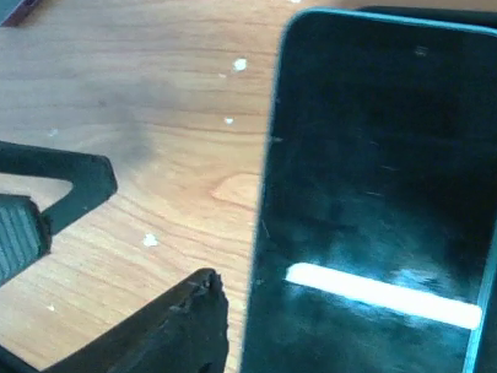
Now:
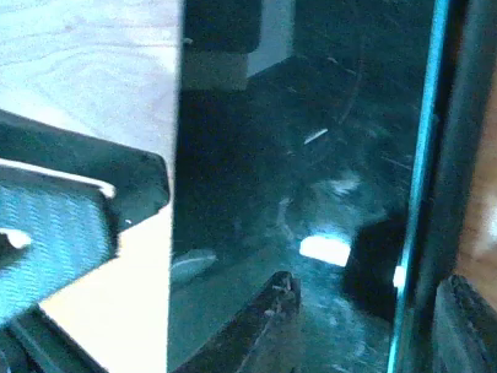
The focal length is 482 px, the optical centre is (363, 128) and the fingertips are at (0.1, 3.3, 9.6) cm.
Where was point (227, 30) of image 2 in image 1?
[316, 133]
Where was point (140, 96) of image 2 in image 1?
[195, 175]
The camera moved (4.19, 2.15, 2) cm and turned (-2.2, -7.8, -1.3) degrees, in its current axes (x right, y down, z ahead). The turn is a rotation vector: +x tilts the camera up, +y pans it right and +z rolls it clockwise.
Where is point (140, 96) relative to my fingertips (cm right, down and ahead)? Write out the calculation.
Same point in image 1: (195, 175)
Lens distortion: small
Corrected for the turn = (195, 175) rotated by (2.2, 7.8, 1.3) degrees = (265, 152)
Disparity in x = 265 - 140 = 125 px
Pixels from centre = 265 - 363 = -98 px
Depth = (focal length * move right - pixels from centre * move ahead) / disparity = (482 * 4.19 - (-98) * 2) / 125 = (2019.58 - (-196)) / 125 = 2215.58 / 125 = 17.7 cm
Right of the camera = (x - centre x) * depth / focal length = (140 - 363) * 17.7 / 482 = -8.2 cm
Down from the camera = (y - centre y) * depth / focal length = (96 - 128) * 17.7 / 482 = -1.2 cm
From the fingertips = (right, down, depth) - fingertips = (-8.2, -1.2, 17.7) - (0.1, 3.3, 9.6) = (-8.3, -4.5, 8.1) cm
Would the fingertips close on that exact spot? no
